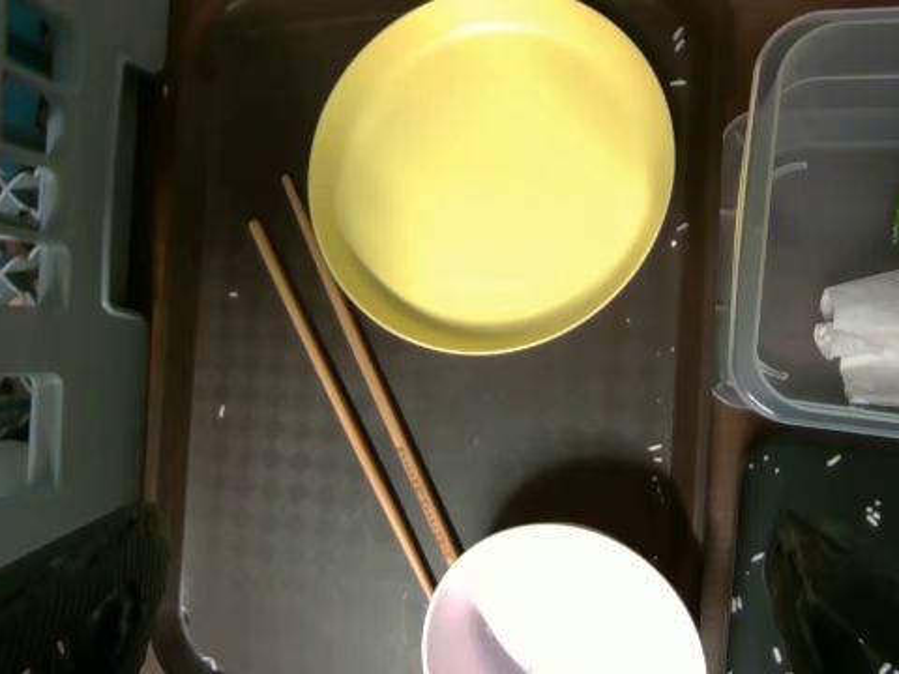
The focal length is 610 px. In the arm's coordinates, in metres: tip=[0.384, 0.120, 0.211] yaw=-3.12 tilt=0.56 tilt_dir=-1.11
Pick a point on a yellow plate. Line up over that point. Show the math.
Yellow plate: at (491, 156)
Where the gripper would land: (572, 434)
Error right in the picture ≈ -0.040 m
Error up in the picture ≈ 0.144 m
Picture right, in the arm's axes = (cos(yaw), sin(yaw)) = (cos(-3.12), sin(-3.12)) = (-1.000, -0.022)
Picture up, in the arm's axes = (-sin(yaw), cos(yaw)) = (0.022, -1.000)
Move = error right × picture right + error up × picture up = -0.040 × (-1.000, -0.022) + 0.144 × (0.022, -1.000) = (0.043, -0.143) m
New position = tip + move = (0.384, 0.120) + (0.043, -0.143) = (0.427, -0.023) m
Length of the move = √(0.043² + (-0.143)²) = 0.149 m
Lined up already (within 0.02 m)? 0.149 ≥ 0.02, so no
